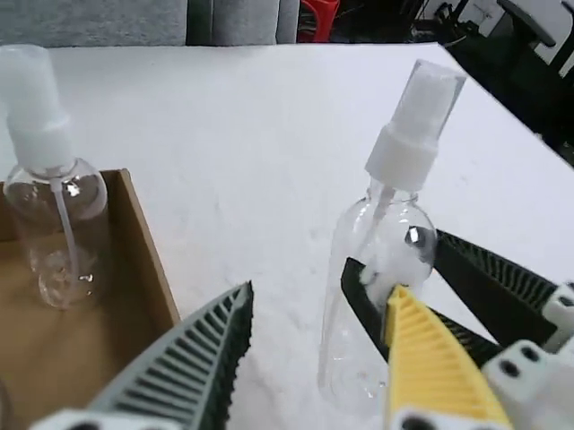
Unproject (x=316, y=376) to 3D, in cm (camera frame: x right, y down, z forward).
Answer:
(1.8, 9.8, 25.0)

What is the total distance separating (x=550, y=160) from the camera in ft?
1.574

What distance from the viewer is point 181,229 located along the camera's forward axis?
0.288m

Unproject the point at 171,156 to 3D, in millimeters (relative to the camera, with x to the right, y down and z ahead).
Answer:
(-93, -49, 326)

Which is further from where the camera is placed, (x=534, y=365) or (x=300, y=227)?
(x=300, y=227)

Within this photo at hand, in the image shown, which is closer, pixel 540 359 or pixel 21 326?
pixel 540 359

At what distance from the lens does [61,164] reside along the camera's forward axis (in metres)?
0.166

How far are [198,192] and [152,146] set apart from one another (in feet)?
0.187

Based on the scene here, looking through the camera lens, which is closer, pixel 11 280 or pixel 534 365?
pixel 534 365

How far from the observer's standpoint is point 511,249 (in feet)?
1.200

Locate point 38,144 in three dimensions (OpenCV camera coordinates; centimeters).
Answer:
(-9.4, -2.7, 15.2)

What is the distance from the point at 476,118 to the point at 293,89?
235 millimetres

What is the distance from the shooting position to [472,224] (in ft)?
1.224

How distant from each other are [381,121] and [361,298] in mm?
325

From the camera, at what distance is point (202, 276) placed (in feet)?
0.889

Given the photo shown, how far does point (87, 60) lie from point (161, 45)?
75 mm

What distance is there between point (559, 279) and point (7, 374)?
413 millimetres

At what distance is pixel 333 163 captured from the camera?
37.5 centimetres

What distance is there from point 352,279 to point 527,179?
378 mm

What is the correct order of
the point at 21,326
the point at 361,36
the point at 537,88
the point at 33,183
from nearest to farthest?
1. the point at 33,183
2. the point at 21,326
3. the point at 537,88
4. the point at 361,36

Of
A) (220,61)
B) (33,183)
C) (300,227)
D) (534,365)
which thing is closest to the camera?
(534,365)

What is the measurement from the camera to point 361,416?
238 mm

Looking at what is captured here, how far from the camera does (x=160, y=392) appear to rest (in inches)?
3.25
